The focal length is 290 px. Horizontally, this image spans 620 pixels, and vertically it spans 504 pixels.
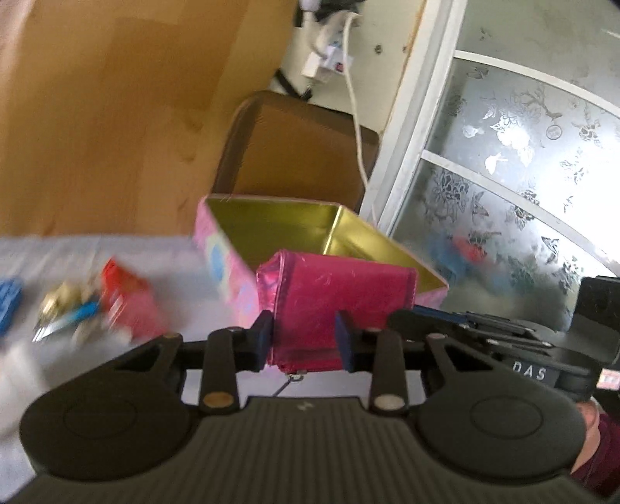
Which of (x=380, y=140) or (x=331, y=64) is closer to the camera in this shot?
(x=331, y=64)

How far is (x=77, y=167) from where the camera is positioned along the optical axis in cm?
30.9

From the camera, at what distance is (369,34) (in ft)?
1.534

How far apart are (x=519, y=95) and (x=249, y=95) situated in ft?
1.765

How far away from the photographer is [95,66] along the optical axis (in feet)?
0.801

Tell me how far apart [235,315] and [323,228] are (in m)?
0.344

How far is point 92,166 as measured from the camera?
32.3 centimetres

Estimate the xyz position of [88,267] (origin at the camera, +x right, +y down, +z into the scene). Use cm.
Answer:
(-28.2, 2.3, 30.3)

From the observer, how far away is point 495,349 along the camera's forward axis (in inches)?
6.46

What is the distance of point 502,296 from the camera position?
1.615 ft

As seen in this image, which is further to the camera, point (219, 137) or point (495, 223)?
point (495, 223)

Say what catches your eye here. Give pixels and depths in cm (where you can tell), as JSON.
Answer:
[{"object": "shiny magenta box", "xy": [337, 306]}, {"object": "blue block", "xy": [10, 306]}, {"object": "open pink tin", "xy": [232, 264], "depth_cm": 30.5}, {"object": "pale table", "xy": [77, 251], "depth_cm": 32.2}, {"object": "cardboard sheet", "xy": [116, 116], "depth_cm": 30.7}, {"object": "red box", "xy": [127, 306], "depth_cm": 21.4}]

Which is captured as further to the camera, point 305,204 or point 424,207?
point 424,207

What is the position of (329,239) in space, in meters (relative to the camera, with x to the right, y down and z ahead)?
(0.055, -0.024, 0.614)

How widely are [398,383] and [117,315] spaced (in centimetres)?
23.3

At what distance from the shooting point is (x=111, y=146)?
1.074 ft

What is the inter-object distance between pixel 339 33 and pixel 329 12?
0.045 m

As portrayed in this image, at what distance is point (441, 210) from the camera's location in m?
0.598
